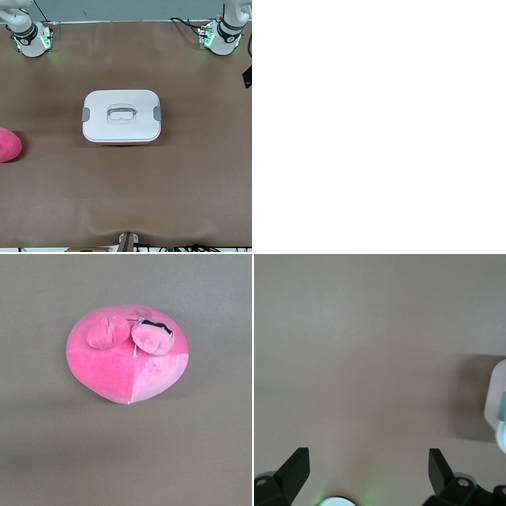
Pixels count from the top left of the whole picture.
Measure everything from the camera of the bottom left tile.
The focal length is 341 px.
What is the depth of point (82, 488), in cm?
64.9
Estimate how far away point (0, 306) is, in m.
0.585
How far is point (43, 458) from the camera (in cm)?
63.8
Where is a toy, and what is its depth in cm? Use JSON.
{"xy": [129, 353], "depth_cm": 44.5}
